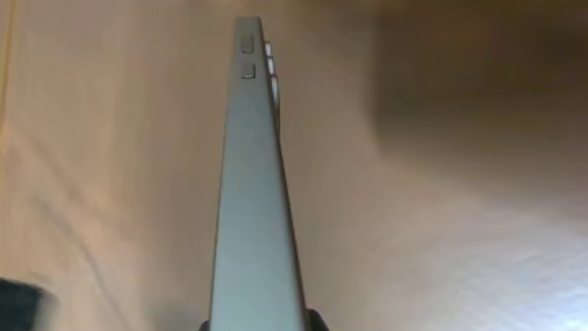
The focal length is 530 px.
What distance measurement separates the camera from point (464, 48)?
0.20 meters

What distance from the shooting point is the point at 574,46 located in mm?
170

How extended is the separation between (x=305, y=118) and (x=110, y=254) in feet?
0.81

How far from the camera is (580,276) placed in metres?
0.17

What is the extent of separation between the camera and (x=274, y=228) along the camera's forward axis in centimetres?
9.2

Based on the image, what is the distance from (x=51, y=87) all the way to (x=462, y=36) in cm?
46.4

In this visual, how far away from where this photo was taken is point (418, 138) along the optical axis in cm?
21.0

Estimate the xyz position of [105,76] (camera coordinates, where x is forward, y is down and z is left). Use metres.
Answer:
(0.431, -0.074, 0.157)

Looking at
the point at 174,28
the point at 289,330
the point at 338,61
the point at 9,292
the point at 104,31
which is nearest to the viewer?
the point at 289,330

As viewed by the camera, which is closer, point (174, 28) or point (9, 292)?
point (9, 292)

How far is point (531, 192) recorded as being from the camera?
0.586 ft

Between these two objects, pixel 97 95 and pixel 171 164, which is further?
pixel 97 95

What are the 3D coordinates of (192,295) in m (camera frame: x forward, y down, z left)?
(0.329, 0.082, 0.064)

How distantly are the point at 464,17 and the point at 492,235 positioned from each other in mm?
78

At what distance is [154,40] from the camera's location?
1.208ft

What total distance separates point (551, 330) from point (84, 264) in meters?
0.40

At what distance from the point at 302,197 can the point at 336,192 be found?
2.2 centimetres

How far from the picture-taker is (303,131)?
0.26 metres

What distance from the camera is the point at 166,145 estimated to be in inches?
13.93

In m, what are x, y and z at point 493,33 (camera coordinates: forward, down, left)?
(0.189, -0.045, -0.068)

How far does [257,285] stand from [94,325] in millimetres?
415

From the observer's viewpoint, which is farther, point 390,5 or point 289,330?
point 390,5

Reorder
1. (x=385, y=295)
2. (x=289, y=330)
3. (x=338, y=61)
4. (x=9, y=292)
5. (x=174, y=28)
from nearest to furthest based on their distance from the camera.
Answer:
(x=289, y=330), (x=9, y=292), (x=385, y=295), (x=338, y=61), (x=174, y=28)
